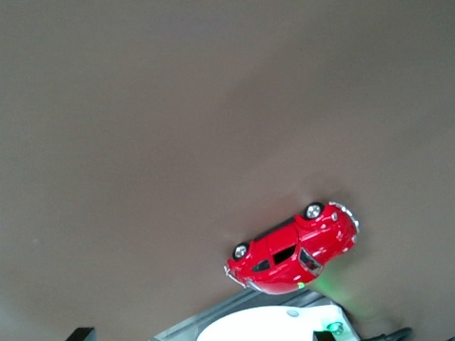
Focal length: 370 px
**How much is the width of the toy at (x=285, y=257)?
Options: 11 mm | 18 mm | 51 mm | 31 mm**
51 mm

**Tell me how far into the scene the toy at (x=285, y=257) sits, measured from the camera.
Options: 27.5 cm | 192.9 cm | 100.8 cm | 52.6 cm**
27.5 cm

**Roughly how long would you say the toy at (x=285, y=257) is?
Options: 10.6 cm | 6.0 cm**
10.6 cm

